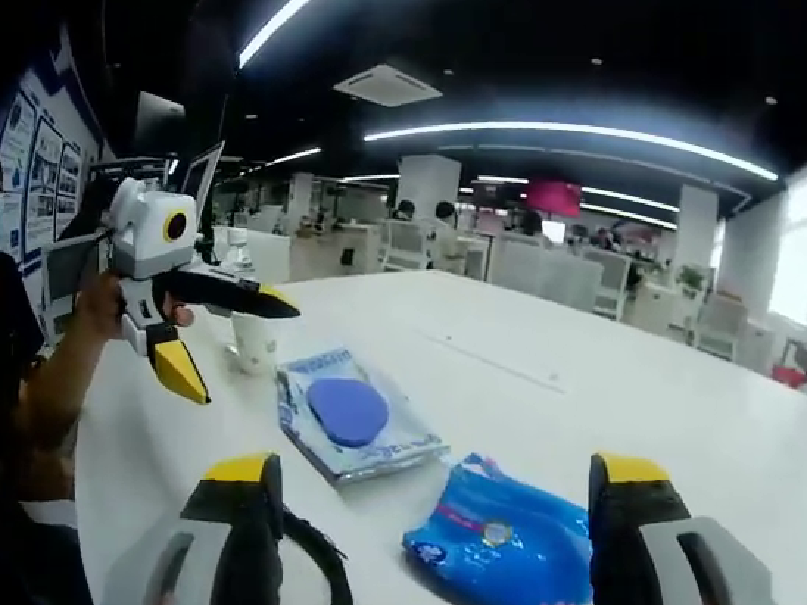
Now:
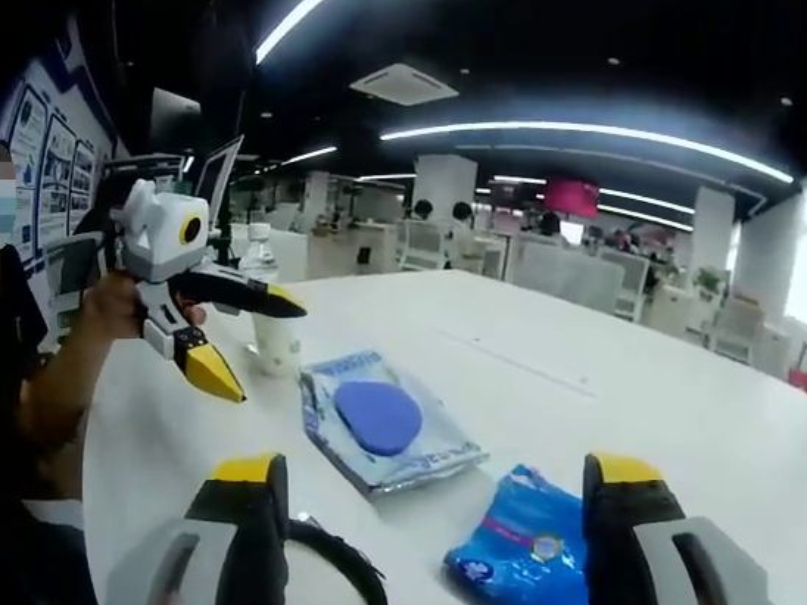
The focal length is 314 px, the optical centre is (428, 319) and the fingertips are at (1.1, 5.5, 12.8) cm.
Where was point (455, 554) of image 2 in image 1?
[410, 537]
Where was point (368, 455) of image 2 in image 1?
[337, 447]
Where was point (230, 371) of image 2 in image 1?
[196, 369]
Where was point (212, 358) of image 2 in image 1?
[180, 355]
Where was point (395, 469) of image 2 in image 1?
[359, 458]
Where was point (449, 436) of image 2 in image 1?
[413, 429]
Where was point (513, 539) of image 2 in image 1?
[464, 524]
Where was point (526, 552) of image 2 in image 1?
[477, 537]
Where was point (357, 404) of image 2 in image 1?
[328, 399]
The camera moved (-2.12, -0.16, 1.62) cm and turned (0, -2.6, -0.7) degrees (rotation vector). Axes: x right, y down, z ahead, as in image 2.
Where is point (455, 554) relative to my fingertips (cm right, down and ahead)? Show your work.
In image 1: (410, 537)
Lens distortion: too large to triangulate
Depth by eye ≈ 14.5 cm
Right of the camera ≈ 1.6 cm
Down from the camera ≈ 13.7 cm
From the fingertips = (right, down, depth) - fingertips = (1.6, 13.7, 14.5) - (1.1, 5.5, 12.8) = (0.5, 8.2, 1.7) cm
Would closing now pinch that exact spot? no
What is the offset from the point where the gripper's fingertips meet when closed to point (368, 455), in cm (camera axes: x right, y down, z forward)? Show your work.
In image 1: (337, 447)
Lens distortion: too large to triangulate
Depth by eye ≈ 23.9 cm
Right of the camera ≈ -5.0 cm
Down from the camera ≈ 11.2 cm
From the fingertips = (right, down, depth) - fingertips = (-5.0, 11.2, 23.9) - (1.1, 5.5, 12.8) = (-6.1, 5.7, 11.1) cm
Would closing now pinch that exact spot? no
